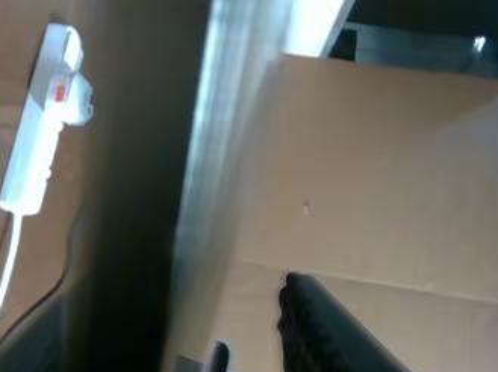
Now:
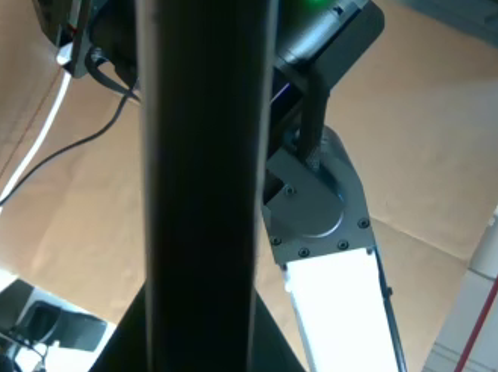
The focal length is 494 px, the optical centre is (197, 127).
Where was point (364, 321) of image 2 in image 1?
out of view
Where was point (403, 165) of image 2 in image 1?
[424, 222]
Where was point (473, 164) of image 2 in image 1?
[496, 198]
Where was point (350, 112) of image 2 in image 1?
[347, 183]
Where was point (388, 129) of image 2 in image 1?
[393, 189]
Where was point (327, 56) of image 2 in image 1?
moved
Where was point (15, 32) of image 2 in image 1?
out of view
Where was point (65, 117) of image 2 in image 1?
[37, 272]
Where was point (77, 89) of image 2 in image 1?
[42, 238]
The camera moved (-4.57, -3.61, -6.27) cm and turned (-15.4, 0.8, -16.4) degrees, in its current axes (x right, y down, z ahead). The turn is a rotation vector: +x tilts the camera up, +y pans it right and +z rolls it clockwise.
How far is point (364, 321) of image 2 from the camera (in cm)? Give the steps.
In image 1: out of view, so can't triangulate
Depth by eye ≈ 28.3 cm
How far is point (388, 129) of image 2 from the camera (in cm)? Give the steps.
In image 1: (393, 189)
Lens distortion: small
Corrected for the turn = (393, 189) rotated by (15.4, -0.8, 16.4) degrees = (377, 109)
Shift in y = 109 − 129 = -20 px
Pixels from centre = 109 − 127 = -18 px
Depth = (focal length × move down − pixels from centre × move ahead) ÷ shift = (494 × (-3.61) − (-18) × (-6.27)) ÷ (-20) = (-1783.34 − 112.86) ÷ (-20) = -1896.2 ÷ (-20) = 94.8 cm
